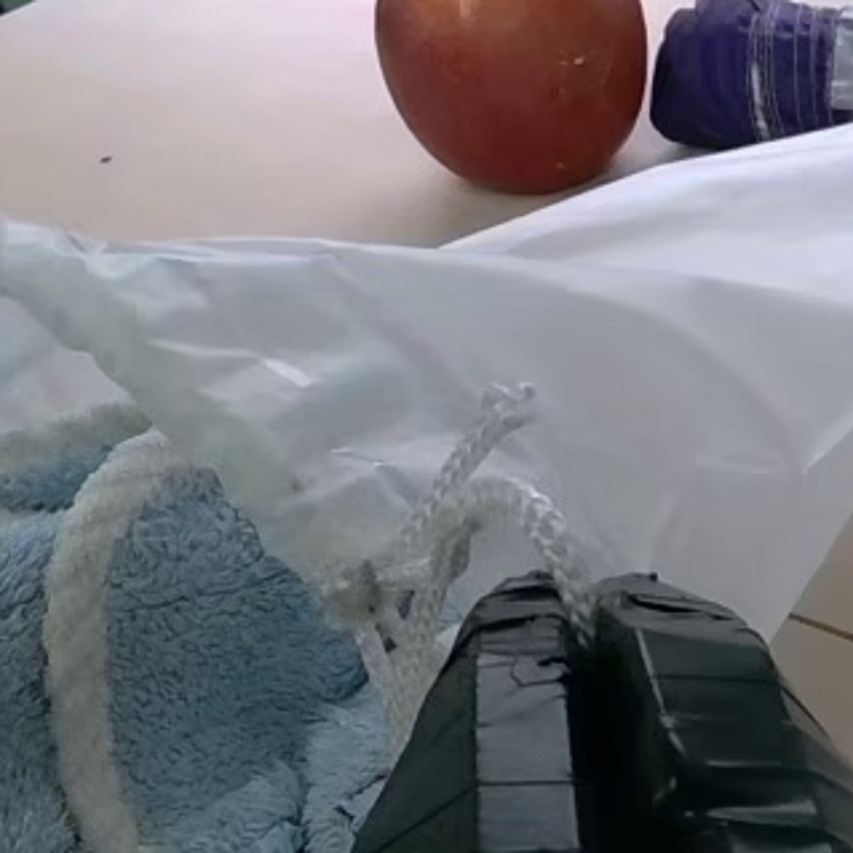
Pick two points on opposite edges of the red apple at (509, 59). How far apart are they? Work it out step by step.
Real size ≈ 8.0 cm
Endpoints: (394, 97), (643, 15)
Size in the image = √((643 − 394)² + (97 − 15)²) = 262 px
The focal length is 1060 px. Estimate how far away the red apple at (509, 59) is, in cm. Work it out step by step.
Distance = focal length × real size / size in the image = 1060 × 8.0 / 262 = 32.4 cm
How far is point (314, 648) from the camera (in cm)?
14.6
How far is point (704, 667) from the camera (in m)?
0.072
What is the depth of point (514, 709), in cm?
6.9
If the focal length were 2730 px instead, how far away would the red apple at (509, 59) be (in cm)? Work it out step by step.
Distance = focal length × real size / size in the image = 2730 × 8.0 / 262 = 83.4 cm
